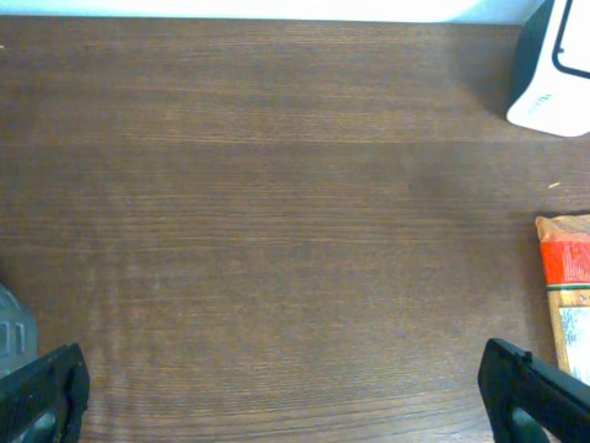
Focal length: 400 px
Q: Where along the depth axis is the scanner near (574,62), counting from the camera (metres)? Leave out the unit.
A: 0.377
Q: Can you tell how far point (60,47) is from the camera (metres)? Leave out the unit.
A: 0.408
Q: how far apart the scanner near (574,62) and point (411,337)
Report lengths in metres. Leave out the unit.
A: 0.300
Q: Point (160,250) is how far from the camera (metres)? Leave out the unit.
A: 0.364
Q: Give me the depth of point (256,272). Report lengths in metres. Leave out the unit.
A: 0.368
